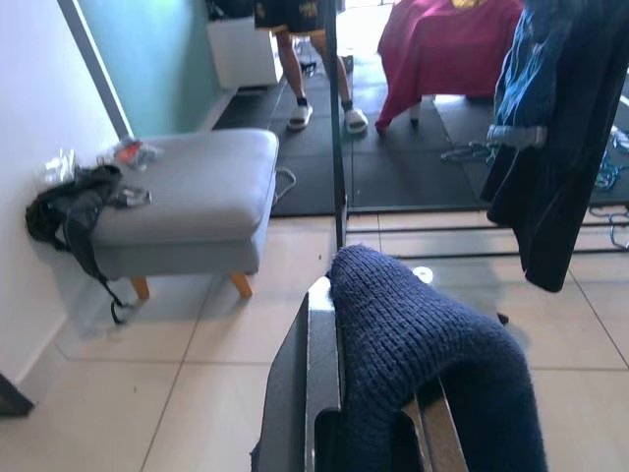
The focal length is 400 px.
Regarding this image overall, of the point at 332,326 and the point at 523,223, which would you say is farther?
the point at 523,223

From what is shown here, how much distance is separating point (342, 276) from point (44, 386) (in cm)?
116.9

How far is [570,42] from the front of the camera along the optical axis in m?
0.632

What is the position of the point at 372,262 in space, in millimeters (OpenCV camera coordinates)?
(13, 6, 88)

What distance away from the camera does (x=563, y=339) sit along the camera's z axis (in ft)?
3.196

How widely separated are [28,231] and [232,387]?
612mm

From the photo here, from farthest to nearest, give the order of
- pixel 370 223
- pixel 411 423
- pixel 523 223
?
pixel 370 223
pixel 523 223
pixel 411 423

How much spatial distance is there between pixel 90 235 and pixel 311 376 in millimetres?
1020

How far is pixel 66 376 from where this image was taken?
100.9cm

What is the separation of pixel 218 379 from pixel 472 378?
993 millimetres

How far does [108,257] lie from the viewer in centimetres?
98.7

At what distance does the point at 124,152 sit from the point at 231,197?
44.9 centimetres

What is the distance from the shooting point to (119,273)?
3.404ft

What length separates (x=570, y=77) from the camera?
0.658 metres

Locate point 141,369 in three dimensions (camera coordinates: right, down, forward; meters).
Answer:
(-0.442, 0.345, 1.009)

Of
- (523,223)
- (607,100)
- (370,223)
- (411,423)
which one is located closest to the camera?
(411,423)

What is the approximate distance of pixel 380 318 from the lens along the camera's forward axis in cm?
7.3

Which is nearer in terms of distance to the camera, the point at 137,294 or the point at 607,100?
the point at 607,100

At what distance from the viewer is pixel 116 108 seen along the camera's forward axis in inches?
50.22

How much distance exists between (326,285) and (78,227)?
3.240ft

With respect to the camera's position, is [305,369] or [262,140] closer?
[305,369]

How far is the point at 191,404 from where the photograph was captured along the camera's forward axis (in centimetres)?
92.8

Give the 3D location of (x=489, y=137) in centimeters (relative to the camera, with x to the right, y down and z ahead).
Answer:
(35.2, -19.4, 80.1)
